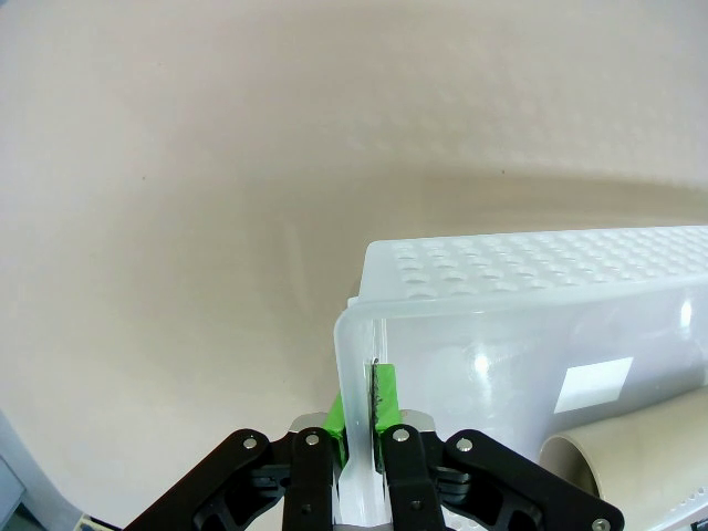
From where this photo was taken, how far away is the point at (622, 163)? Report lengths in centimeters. Approximately 16.4 cm
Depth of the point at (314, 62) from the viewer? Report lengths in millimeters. Approximately 163 mm
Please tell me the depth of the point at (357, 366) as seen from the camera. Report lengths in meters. Approximately 0.112 m
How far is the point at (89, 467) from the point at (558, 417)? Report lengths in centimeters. Approximately 44.9 cm
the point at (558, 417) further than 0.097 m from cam Yes
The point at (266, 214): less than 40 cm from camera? Yes
